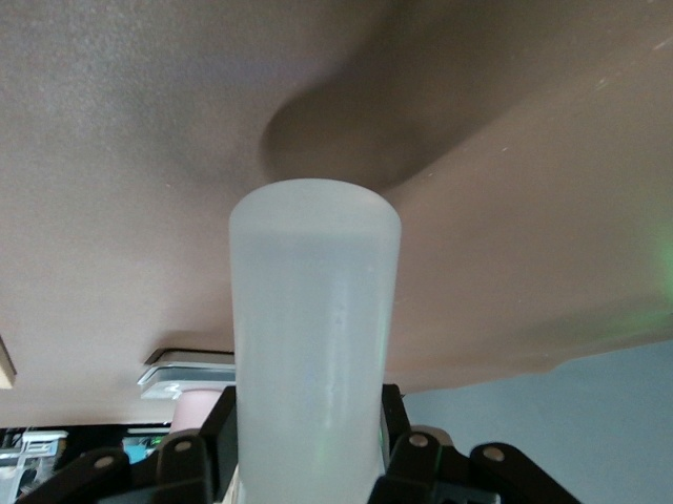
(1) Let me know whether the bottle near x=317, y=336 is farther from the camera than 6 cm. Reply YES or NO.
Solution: YES
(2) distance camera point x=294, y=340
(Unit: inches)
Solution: 5.2 in
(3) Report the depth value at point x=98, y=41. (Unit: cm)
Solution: 11.9 cm
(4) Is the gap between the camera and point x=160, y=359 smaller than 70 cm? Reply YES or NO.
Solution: YES
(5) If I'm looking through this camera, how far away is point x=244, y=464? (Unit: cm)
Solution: 13.4 cm
